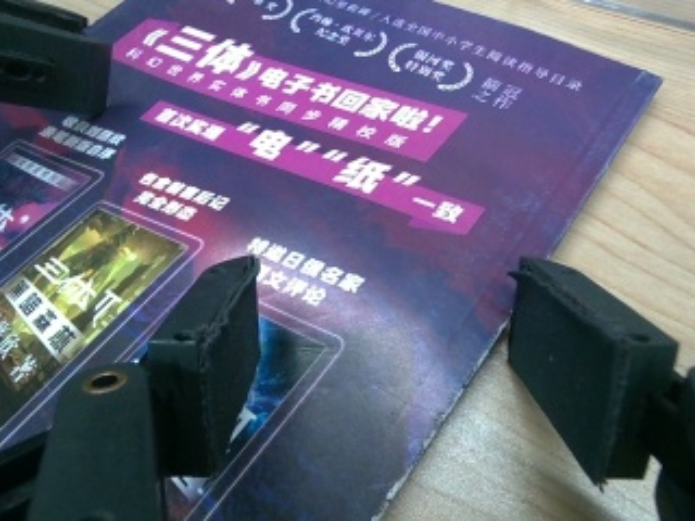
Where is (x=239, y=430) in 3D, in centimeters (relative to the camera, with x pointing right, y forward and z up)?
(-2.2, 9.8, -3.5)

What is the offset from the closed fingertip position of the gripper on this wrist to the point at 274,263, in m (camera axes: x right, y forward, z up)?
(-0.026, 0.006, 0.006)

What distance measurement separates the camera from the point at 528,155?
12.8cm

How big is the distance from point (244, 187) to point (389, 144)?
0.043 meters

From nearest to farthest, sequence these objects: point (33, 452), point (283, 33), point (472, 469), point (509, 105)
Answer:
point (33, 452), point (472, 469), point (509, 105), point (283, 33)

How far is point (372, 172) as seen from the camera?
0.131 metres

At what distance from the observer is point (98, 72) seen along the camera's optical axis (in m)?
0.146

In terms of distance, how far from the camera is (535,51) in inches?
5.86

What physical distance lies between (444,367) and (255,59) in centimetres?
12.4

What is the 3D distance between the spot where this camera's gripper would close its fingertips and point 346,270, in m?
0.010

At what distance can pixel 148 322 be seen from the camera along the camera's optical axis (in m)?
0.114

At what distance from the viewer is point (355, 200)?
0.413 feet

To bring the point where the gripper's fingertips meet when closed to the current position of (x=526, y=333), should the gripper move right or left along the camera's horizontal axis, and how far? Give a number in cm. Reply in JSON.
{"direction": "right", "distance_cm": 2.4}

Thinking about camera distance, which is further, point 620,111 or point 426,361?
point 620,111

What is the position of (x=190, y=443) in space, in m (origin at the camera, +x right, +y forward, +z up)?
(-0.022, 0.066, -0.026)

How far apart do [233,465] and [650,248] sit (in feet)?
0.360

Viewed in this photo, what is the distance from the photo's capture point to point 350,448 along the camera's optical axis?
94 mm

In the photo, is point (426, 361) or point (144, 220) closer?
point (426, 361)

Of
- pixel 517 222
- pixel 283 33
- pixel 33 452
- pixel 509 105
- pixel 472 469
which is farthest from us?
pixel 283 33

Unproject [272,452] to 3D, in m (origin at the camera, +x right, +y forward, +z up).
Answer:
(-0.015, 0.096, -0.039)

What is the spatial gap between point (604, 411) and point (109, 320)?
107 millimetres

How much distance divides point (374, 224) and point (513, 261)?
0.115ft

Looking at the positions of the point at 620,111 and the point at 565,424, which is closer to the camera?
the point at 565,424

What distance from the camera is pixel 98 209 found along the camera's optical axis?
13.6 centimetres

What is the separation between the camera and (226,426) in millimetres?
72

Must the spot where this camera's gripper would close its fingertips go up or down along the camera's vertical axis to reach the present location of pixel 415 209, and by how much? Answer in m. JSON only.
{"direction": "up", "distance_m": 0.020}

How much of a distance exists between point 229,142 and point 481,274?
85 millimetres
